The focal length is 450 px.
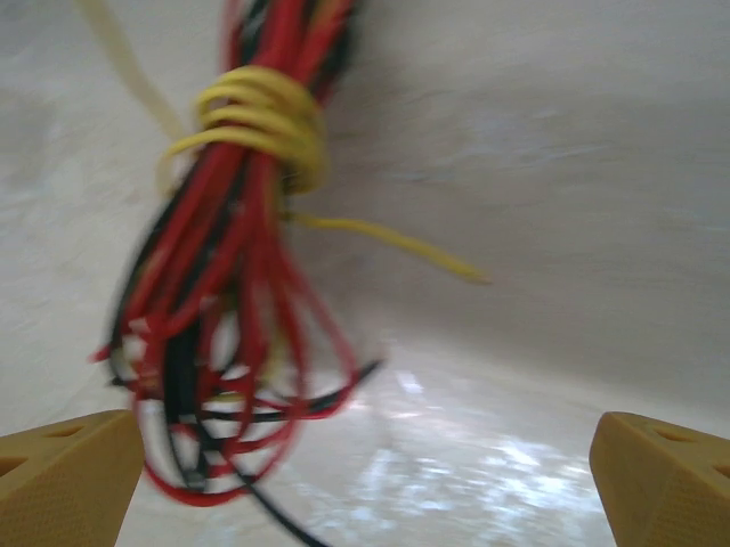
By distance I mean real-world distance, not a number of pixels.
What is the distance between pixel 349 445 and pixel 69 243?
0.479 feet

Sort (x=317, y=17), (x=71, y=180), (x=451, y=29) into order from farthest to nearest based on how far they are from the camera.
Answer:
(x=71, y=180) > (x=451, y=29) > (x=317, y=17)

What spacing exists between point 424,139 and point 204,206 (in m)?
0.074

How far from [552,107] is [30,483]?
15.1cm

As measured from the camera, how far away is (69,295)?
0.195 metres

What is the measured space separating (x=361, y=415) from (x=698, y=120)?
138mm

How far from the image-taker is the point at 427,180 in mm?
147

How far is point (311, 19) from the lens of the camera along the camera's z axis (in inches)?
4.62

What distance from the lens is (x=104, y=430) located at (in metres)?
0.083

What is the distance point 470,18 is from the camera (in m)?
0.140

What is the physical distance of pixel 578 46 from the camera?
13.2 cm

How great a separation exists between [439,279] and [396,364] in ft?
0.109

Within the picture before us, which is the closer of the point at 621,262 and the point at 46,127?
the point at 621,262

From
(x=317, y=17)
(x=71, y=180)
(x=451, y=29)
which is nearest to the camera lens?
(x=317, y=17)

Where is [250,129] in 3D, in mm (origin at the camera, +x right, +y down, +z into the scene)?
(-28, -35, 112)

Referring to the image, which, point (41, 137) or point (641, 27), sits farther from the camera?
point (41, 137)

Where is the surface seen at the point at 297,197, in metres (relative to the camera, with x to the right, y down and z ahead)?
(-0.023, -0.026, 0.161)

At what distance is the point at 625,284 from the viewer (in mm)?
134

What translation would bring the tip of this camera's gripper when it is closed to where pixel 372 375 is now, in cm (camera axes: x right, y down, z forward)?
(0.3, 0.3, 6.5)

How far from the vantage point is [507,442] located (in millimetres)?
147

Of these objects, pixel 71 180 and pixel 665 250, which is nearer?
pixel 665 250

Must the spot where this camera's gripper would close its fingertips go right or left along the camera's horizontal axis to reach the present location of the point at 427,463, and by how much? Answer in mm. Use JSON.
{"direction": "right", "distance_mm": 22}

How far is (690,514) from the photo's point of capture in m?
0.067

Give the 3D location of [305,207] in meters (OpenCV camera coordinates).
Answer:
(-0.020, -0.022, 0.160)

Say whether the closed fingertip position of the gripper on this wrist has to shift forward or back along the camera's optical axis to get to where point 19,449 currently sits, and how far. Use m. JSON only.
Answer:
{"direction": "back", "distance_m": 0.019}

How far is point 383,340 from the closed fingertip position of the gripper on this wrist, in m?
0.063
